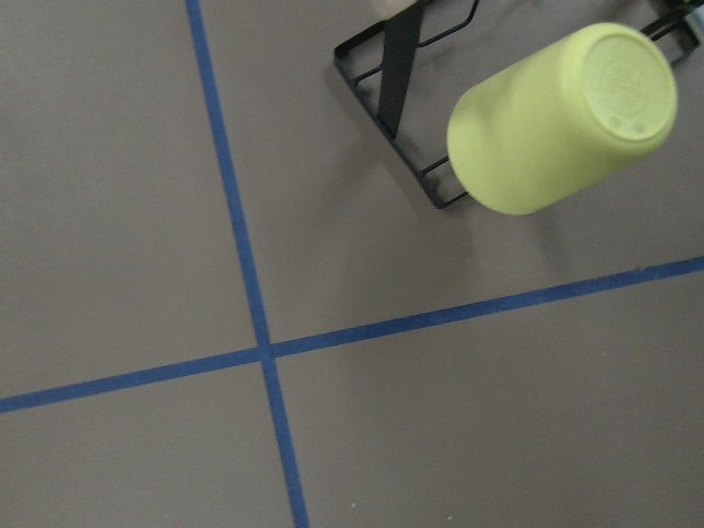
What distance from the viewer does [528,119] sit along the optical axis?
21.5cm

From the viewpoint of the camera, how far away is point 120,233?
1.168ft

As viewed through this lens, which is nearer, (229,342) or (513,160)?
(513,160)

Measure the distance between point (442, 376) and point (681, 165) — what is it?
22.6 centimetres

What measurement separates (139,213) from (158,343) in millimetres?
91

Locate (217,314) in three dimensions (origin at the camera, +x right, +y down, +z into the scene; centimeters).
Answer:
(-9.3, 3.2, 35.3)

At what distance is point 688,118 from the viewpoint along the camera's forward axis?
1.191 ft

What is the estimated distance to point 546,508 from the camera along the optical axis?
0.349 m

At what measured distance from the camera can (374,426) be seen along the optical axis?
1.150ft

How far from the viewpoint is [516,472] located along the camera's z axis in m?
0.350

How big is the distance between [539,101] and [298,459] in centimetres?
26.8

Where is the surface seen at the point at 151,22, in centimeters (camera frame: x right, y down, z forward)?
(-14.3, -17.4, 36.4)

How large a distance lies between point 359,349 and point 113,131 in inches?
9.05

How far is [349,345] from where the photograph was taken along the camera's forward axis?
353mm

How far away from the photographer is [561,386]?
0.353m

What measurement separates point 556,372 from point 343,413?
0.149 m

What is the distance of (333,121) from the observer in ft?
1.179

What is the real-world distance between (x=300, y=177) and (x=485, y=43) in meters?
0.161

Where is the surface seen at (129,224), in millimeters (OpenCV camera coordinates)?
(-155, -29, 356)

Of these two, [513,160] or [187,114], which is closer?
[513,160]
